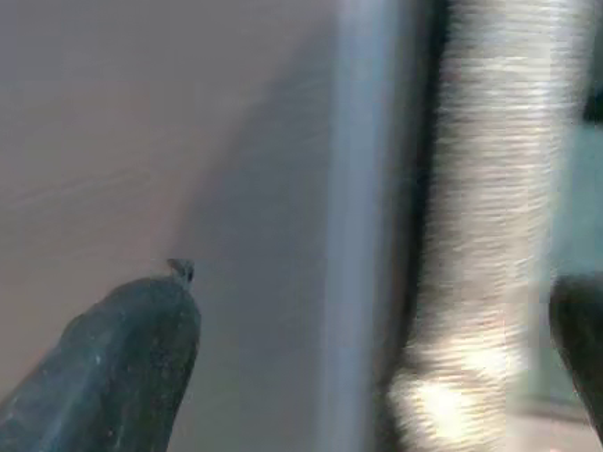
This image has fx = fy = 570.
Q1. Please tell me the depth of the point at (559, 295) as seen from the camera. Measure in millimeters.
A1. 93 mm

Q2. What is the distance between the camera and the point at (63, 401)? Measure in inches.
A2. 2.4 in

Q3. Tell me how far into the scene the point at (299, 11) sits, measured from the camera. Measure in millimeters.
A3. 111 mm

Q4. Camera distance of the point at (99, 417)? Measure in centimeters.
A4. 6.2 cm

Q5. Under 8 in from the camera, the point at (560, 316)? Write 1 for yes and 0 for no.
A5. 1

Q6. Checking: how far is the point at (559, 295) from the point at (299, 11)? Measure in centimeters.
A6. 7.1 cm

